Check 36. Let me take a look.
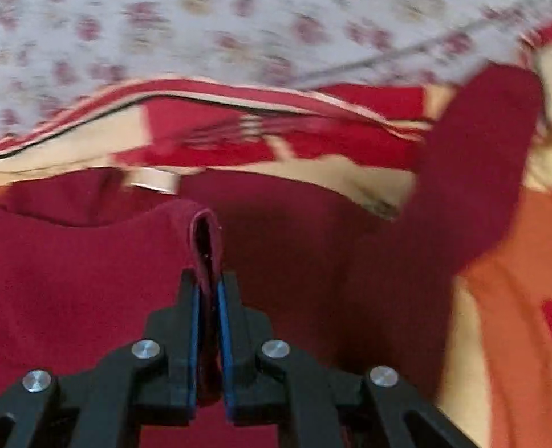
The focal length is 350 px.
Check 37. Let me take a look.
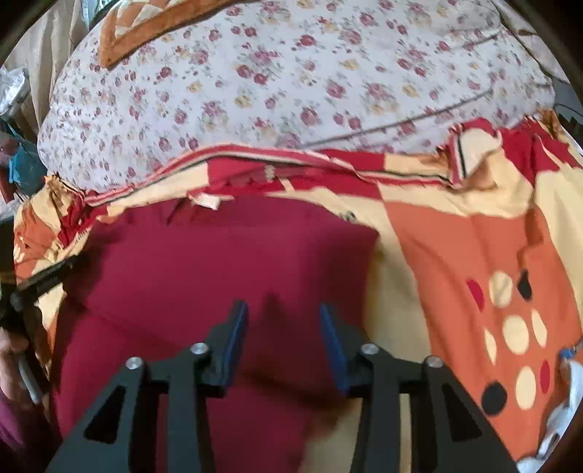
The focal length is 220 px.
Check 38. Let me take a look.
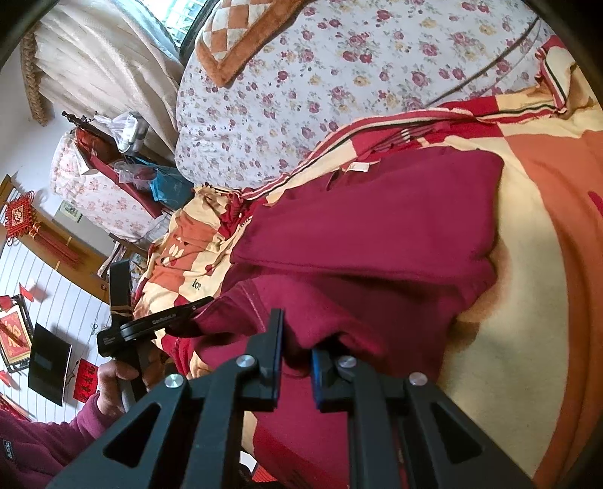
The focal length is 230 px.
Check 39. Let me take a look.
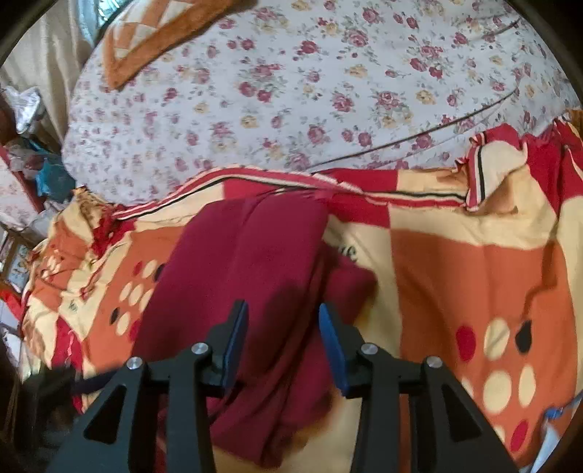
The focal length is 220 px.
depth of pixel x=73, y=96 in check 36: 31cm
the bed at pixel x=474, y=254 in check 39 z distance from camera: 18cm
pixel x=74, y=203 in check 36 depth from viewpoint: 27cm
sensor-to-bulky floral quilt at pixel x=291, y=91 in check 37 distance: 27cm
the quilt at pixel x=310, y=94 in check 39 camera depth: 25cm
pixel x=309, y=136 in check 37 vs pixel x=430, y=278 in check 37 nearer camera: Pixel x=430, y=278 in check 37
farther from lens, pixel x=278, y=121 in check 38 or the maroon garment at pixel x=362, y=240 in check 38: Pixel x=278, y=121 in check 38
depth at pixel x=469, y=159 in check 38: 14cm
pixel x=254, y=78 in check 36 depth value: 30cm
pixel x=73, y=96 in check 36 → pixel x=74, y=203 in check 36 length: 13cm
